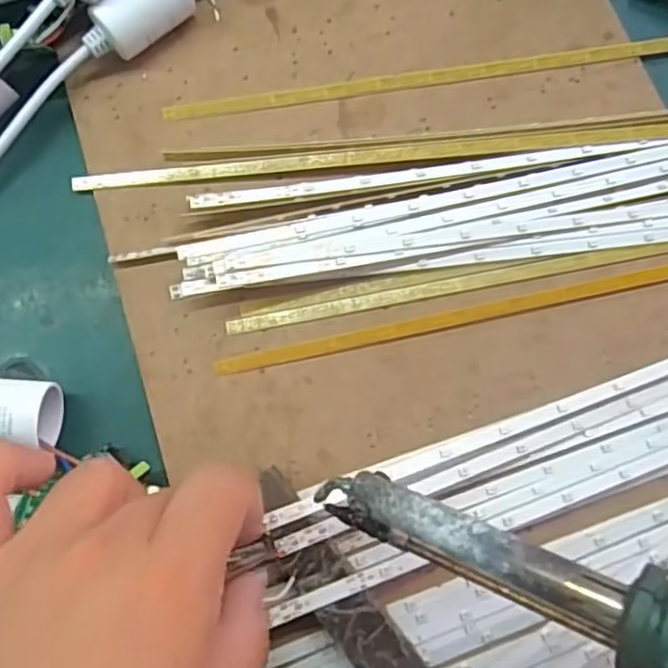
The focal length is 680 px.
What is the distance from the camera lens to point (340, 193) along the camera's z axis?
296 millimetres

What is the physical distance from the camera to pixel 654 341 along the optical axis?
0.290 metres

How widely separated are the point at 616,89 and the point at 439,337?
0.484 feet

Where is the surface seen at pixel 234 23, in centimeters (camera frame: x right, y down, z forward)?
(-4.8, -15.1, 31.9)

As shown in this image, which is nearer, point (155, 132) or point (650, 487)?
point (650, 487)

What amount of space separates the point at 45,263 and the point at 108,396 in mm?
68

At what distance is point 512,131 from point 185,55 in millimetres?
159

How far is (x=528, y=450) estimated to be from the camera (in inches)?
10.78

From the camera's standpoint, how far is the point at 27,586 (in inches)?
7.24

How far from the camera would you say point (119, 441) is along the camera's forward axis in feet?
0.942

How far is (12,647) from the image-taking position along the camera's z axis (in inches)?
6.84

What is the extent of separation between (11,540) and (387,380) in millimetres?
150

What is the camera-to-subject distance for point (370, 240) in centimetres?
28.6

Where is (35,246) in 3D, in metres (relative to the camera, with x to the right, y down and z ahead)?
(-0.134, -0.040, 0.304)

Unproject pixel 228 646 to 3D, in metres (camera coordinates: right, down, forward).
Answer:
(-0.030, 0.090, 0.204)

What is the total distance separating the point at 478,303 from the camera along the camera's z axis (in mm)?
293

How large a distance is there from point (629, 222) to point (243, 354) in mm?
177

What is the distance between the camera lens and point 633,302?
0.971ft

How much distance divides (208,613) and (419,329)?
14.5 cm
